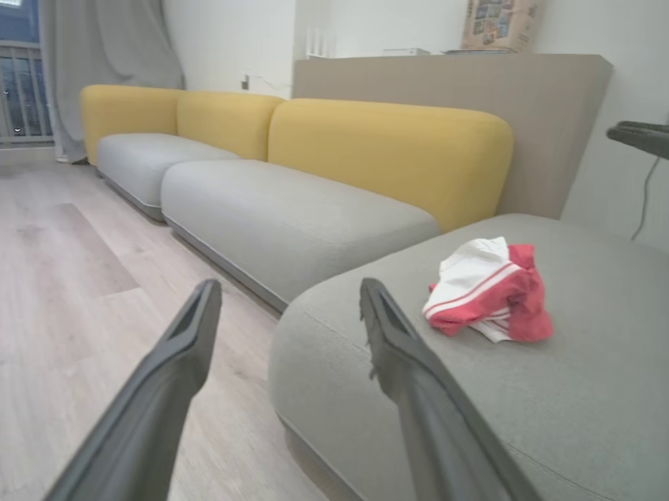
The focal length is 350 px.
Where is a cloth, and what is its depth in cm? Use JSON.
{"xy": [488, 291], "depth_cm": 46.7}
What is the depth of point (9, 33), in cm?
270.1
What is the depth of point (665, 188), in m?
1.134
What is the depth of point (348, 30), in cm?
203.5
